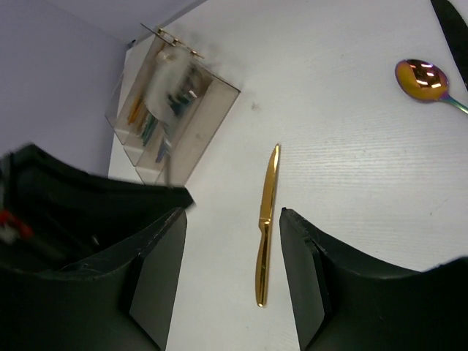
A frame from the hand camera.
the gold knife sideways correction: right: 0.05 meters
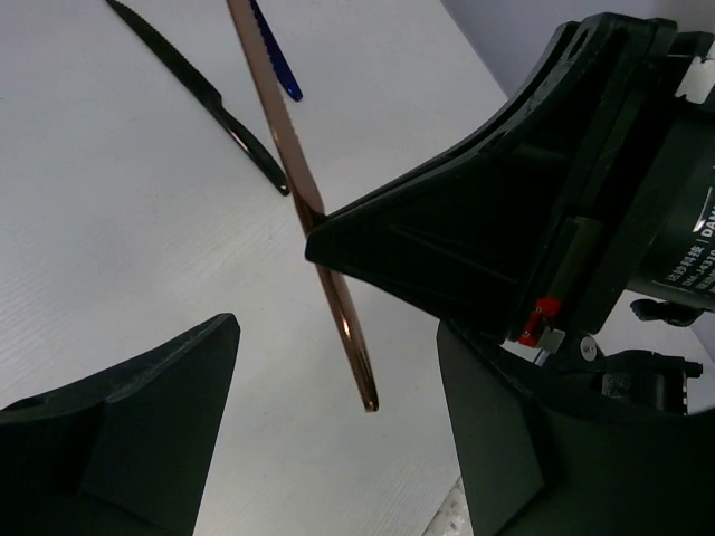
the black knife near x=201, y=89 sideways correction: left: 0.13 meters
